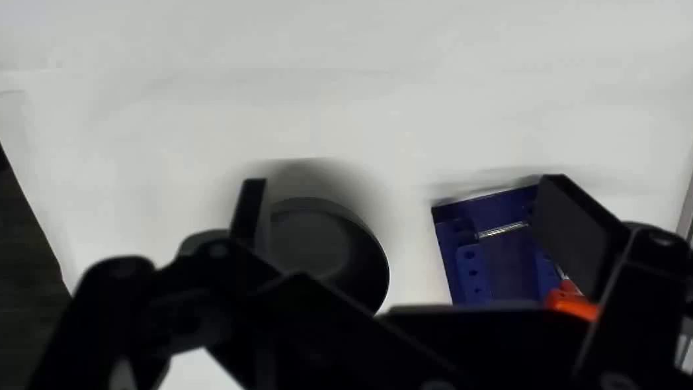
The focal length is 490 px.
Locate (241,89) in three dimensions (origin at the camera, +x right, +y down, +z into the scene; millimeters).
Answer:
(-109, -110, 499)

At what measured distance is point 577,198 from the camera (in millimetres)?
144

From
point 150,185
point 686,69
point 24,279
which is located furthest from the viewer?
point 24,279

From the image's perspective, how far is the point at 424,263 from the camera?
568 millimetres

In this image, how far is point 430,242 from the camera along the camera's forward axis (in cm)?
55.7

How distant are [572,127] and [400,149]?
17.1cm

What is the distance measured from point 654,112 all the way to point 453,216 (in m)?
0.22

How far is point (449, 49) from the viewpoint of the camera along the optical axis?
1.535ft

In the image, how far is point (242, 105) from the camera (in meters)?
0.51

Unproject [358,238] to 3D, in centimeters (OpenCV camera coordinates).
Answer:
(1.2, 4.7, 52.7)

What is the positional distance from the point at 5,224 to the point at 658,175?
70.17 inches

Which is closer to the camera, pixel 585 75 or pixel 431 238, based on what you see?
pixel 585 75

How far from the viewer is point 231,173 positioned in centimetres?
54.2

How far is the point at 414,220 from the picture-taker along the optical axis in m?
0.55

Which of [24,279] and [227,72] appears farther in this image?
[24,279]

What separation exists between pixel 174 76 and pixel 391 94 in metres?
0.22

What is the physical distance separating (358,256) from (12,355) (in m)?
1.88

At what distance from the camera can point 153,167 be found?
0.54 m

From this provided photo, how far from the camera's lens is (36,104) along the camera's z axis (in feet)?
1.66

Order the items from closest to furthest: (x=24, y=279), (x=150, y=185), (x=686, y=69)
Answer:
1. (x=686, y=69)
2. (x=150, y=185)
3. (x=24, y=279)

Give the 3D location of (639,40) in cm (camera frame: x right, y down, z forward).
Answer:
(26.9, -14.2, 44.9)

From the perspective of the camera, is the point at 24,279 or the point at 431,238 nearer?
the point at 431,238

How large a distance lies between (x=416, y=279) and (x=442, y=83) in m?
0.23
